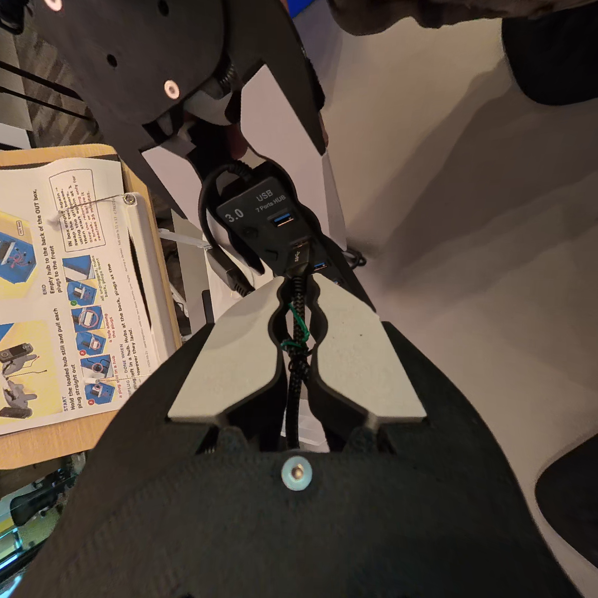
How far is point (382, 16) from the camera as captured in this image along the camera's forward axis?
150 millimetres

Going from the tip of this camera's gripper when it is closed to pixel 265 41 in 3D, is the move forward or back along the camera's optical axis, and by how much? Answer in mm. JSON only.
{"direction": "back", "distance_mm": 49}

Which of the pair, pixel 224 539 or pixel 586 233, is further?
pixel 586 233

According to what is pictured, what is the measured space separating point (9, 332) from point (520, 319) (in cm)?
52.5

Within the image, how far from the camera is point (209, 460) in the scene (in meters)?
0.051

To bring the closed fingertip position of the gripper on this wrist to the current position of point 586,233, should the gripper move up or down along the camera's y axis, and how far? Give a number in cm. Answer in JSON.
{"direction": "up", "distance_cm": 4.3}

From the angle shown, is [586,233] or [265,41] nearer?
[265,41]

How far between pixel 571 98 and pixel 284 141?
25.0 centimetres

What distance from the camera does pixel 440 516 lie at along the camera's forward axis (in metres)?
0.043

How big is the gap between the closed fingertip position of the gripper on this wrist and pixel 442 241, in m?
0.202

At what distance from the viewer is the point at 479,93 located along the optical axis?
9.14 inches

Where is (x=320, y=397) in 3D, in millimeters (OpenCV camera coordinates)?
(6, 27, 70)

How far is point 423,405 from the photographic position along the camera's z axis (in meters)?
0.065

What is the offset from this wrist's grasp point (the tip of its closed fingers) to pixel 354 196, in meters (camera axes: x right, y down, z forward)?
(0.069, -0.117, 0.169)

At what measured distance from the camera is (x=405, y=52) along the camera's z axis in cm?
26.0

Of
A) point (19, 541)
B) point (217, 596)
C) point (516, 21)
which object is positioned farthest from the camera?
point (19, 541)

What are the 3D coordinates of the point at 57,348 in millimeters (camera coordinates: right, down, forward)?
(-269, 55, 279)

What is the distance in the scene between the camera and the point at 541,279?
227mm

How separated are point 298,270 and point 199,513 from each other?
111 millimetres

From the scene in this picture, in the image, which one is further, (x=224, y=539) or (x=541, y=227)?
(x=541, y=227)

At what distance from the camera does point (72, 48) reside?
0.098 metres

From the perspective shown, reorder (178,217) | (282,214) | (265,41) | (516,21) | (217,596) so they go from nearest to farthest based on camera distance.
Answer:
1. (217,596)
2. (265,41)
3. (282,214)
4. (516,21)
5. (178,217)

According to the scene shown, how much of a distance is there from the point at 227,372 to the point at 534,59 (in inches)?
12.72

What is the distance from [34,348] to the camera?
0.275m

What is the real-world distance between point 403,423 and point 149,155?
16.1cm

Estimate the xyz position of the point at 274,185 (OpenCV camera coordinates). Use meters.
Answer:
(-0.013, -0.059, 0.131)

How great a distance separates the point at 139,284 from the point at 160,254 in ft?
0.148
